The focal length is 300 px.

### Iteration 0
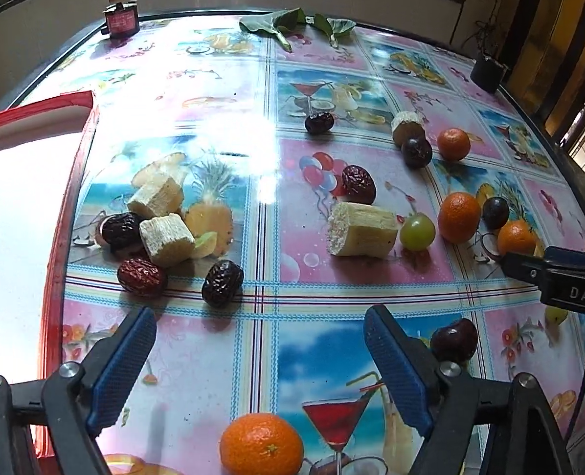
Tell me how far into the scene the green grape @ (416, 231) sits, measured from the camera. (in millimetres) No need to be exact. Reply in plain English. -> The camera is 186 mm from the green grape @ (416, 231).
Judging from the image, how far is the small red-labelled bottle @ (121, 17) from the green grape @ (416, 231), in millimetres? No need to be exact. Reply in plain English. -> roughly 527 mm

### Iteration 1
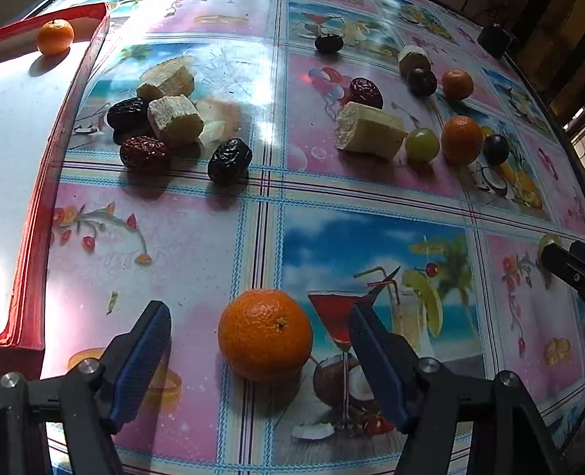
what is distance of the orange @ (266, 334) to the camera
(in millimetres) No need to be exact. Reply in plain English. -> I'd estimate 99 mm.
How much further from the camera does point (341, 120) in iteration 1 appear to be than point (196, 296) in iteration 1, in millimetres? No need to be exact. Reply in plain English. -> Roughly 53 mm farther from the camera.
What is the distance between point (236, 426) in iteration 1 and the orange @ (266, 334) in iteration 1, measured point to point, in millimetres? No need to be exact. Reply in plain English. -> It's about 48 mm.
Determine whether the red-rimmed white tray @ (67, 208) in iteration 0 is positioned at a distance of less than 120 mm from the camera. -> No
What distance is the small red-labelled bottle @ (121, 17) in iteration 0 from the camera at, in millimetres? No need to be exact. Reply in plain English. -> 338 mm.
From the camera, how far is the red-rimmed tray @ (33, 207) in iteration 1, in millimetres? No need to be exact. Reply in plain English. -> 97 mm, roughly.
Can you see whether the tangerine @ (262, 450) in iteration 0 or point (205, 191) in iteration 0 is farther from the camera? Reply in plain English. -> Point (205, 191) in iteration 0 is further.
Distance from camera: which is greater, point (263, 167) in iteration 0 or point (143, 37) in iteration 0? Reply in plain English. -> That would be point (143, 37) in iteration 0.
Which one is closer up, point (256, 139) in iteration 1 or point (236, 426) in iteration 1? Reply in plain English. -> Point (236, 426) in iteration 1, I think.
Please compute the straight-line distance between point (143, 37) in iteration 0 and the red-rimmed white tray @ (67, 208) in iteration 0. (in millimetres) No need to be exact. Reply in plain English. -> Close to 375 mm.
